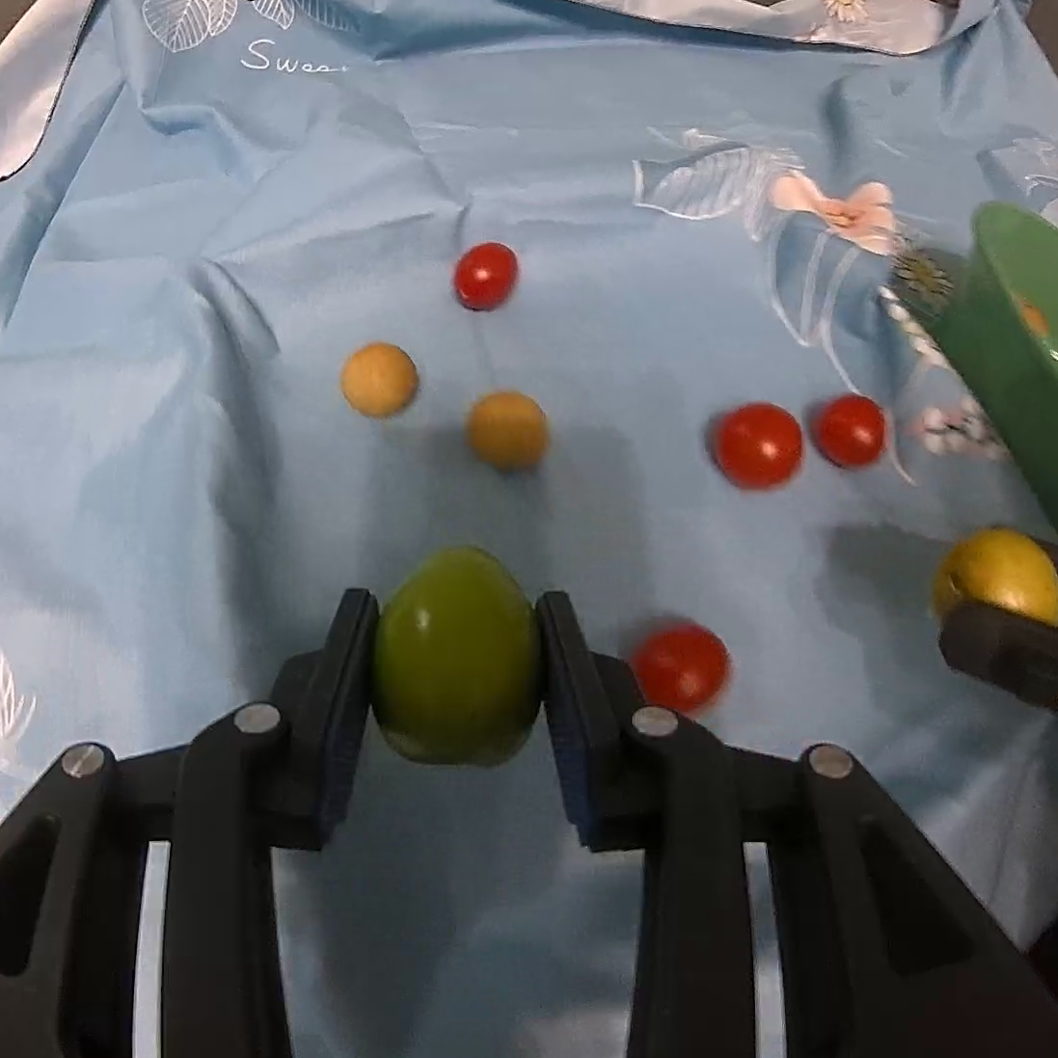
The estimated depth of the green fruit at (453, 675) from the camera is 9.3 cm.
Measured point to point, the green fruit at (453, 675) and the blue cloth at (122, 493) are 14.7 cm apart.
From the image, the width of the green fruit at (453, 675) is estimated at 2.9 cm.
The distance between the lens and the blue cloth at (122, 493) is 18.0 cm.
